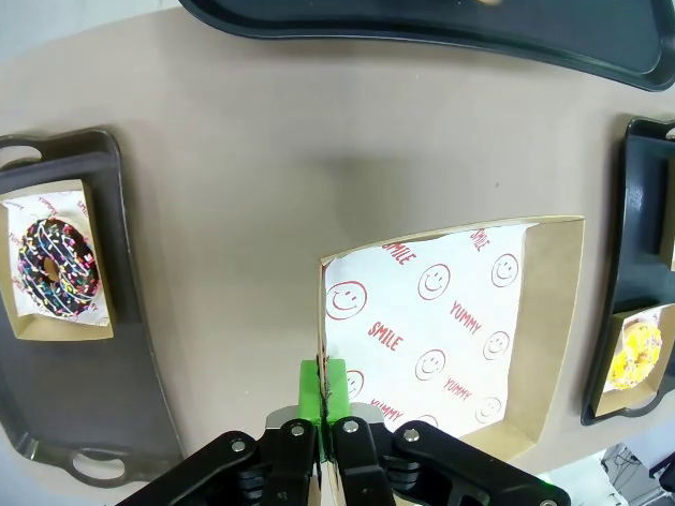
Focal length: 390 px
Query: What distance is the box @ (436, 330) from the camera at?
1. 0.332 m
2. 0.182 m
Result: 2.
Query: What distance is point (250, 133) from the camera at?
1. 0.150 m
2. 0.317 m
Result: 2.
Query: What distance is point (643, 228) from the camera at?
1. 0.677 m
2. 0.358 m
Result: 2.
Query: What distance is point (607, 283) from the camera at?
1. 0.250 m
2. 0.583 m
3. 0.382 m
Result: 3.
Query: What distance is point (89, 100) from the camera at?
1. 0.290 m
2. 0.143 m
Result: 1.
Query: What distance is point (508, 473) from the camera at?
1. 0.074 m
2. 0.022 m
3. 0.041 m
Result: 1.
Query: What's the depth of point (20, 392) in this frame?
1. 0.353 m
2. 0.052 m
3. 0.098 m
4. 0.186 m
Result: 1.
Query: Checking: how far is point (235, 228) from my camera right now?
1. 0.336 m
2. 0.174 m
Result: 1.
